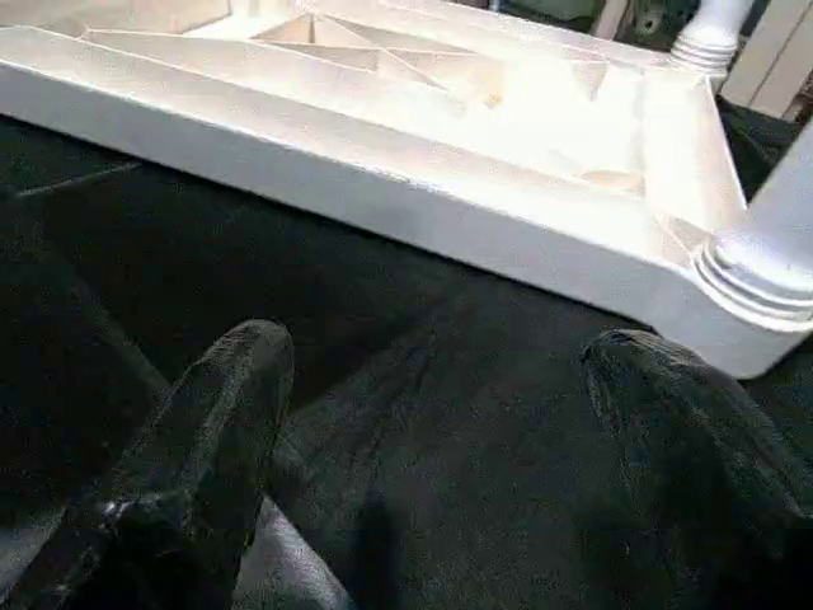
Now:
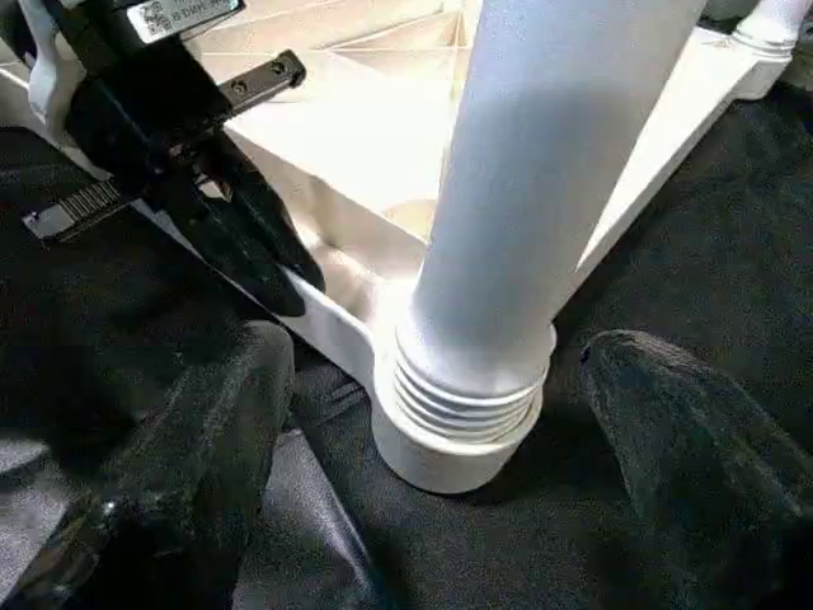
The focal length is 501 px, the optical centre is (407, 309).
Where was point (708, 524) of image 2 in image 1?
on the gripper
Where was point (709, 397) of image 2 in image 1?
on the gripper
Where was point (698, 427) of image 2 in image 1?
on the gripper
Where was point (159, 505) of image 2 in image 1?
on the gripper
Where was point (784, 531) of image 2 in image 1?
on the gripper
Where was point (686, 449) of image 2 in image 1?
on the gripper
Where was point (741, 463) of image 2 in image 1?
on the gripper
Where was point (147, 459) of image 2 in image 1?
on the gripper
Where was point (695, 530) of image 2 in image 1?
on the gripper
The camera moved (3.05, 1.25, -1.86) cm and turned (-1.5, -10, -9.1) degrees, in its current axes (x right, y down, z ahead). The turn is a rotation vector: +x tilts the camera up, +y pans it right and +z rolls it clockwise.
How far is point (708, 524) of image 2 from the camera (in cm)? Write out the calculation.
Match in image 1: it moves with the camera, so can't triangulate
Depth ≈ 6.6 cm
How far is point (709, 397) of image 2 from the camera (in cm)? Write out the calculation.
Match in image 1: it moves with the camera, so can't triangulate
Depth ≈ 7.2 cm
